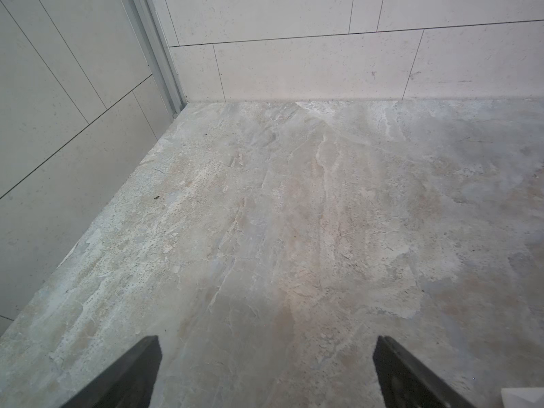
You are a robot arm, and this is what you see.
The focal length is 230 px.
What's the range from the camera to point 92,163 (m)? Just the number.
0.285

Estimate depth: point 488,364. I need it in m. Just the number.
0.137

Roughly how much farther back than point 180,239 is point 241,63 (m)? Just the number.
0.177

Need to know the nearer one: point 44,176 or point 206,259.
point 206,259

Find the distance between point 94,325 and the camera. I need it in m. Just the number.
0.172

